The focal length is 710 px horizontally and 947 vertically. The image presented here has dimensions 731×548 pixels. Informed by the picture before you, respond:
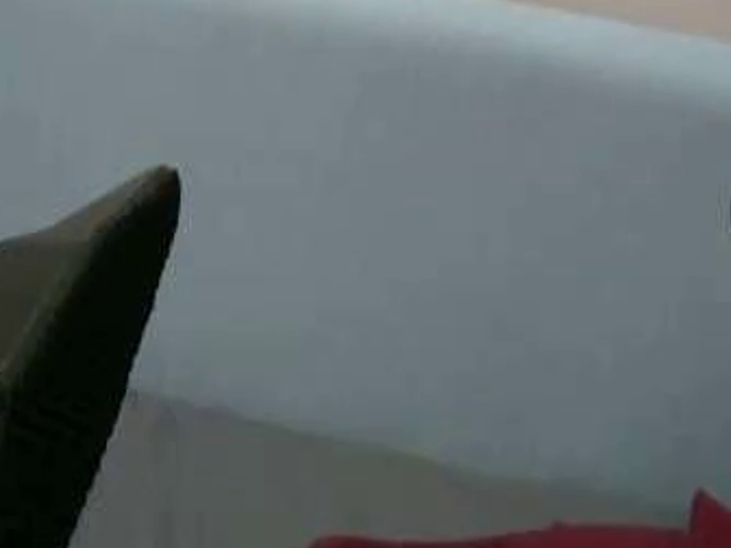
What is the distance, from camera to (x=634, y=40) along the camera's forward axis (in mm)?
575

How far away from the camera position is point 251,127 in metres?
0.629

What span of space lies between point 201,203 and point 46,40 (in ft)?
0.599

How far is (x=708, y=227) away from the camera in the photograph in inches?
22.21

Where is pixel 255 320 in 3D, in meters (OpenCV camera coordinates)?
(-0.103, 0.032, 0.674)

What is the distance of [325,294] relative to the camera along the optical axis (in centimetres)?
65.4

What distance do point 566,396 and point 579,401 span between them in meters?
0.012

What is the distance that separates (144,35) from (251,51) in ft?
0.331

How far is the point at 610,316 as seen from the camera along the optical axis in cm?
60.1

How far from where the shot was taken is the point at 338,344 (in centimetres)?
66.3

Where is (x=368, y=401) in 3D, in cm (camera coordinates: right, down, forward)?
(0.4, 8.8, 67.1)

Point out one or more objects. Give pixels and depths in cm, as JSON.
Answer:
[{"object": "backrest", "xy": [425, 177], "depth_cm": 60.6}]

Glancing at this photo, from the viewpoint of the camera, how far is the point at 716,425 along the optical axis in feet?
1.984

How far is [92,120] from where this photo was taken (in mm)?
661

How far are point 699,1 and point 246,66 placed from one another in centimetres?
43.5
